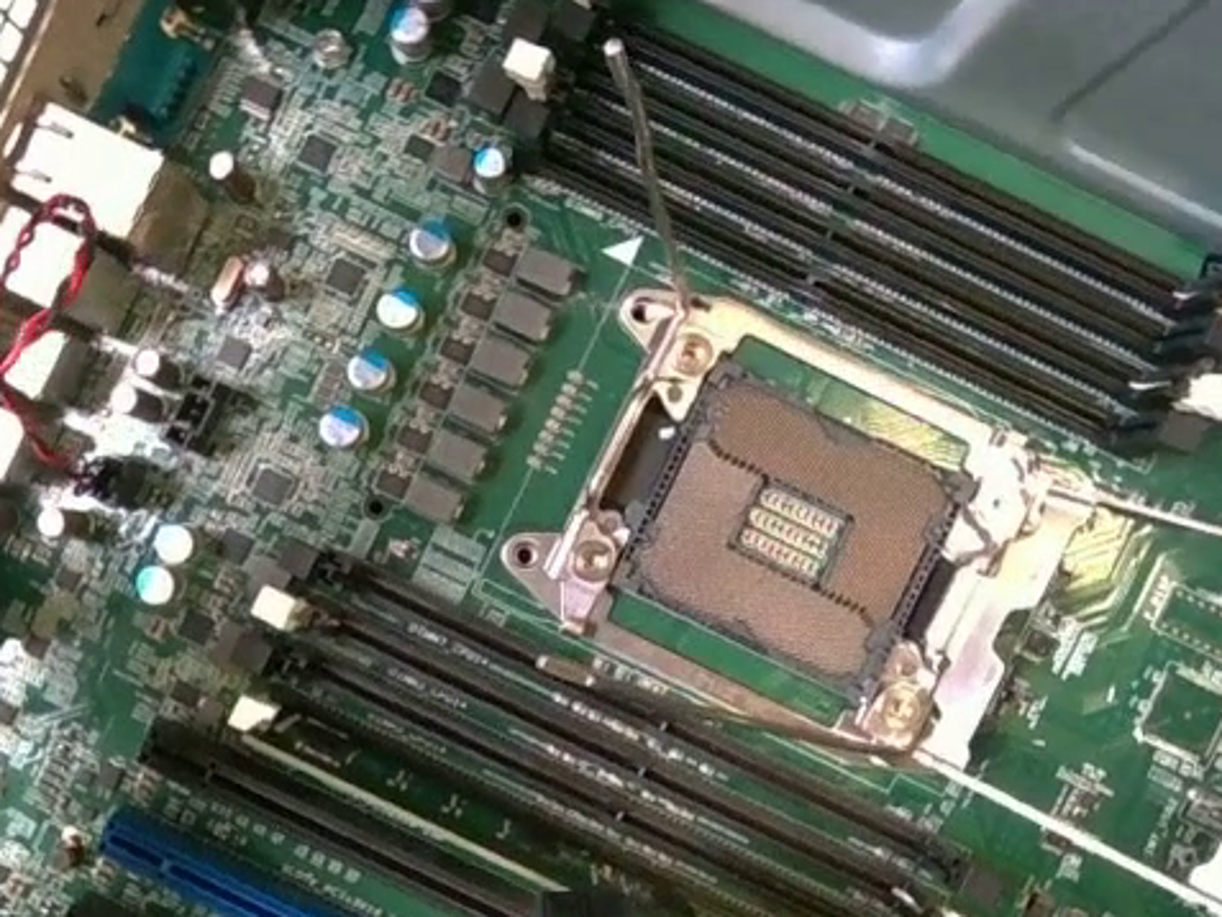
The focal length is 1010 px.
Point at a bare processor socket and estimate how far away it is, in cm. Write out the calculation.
Pixel: (798, 526)
Edge pixels: (713, 700), (876, 366)
Span in pixels = sqrt((876 - 713)^2 + (700 - 366)^2) = 372 px
Physical span: about 7.7 cm
Distance from the camera = focal length * physical span / span in pixels = 1010 * 7.7 / 372 = 20.9 cm
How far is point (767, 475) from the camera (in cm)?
20.7
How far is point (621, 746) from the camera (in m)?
0.208
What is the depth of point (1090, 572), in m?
0.209
